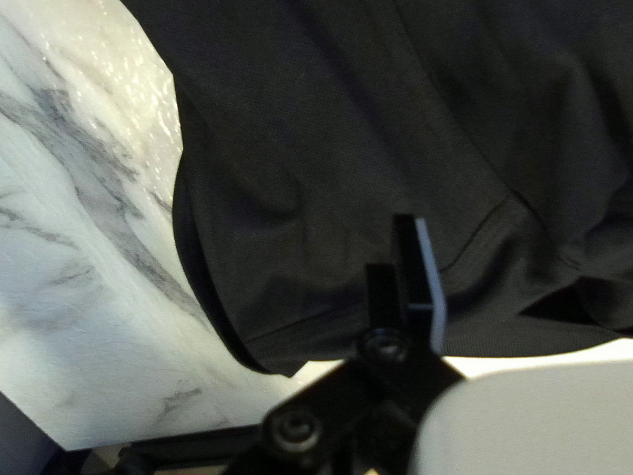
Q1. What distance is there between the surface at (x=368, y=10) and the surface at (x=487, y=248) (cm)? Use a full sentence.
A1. The surface at (x=368, y=10) and the surface at (x=487, y=248) are 8.2 cm apart.

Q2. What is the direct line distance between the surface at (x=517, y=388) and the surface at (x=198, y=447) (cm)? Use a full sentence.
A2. From the surface at (x=517, y=388) to the surface at (x=198, y=447) it is 34.7 cm.

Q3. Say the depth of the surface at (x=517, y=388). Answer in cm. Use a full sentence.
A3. The surface at (x=517, y=388) sits 7.3 cm from the camera.

